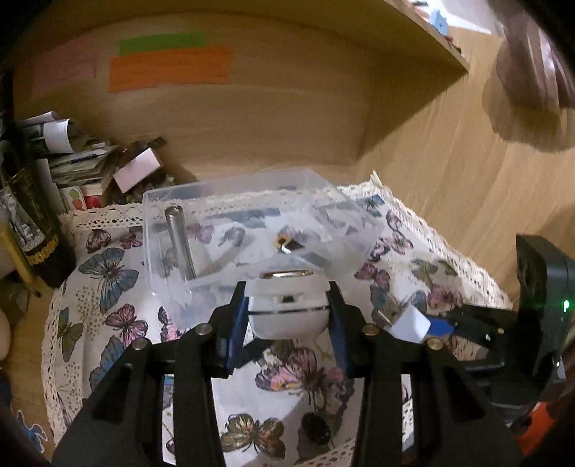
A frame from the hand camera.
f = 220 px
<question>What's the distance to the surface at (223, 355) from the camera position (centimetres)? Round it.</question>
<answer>7 cm</answer>
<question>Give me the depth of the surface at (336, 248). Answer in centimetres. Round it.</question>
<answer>22 cm</answer>
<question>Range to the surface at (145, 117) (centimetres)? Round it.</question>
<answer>26 cm</answer>
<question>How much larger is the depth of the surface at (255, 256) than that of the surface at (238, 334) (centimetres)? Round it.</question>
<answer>20 cm</answer>
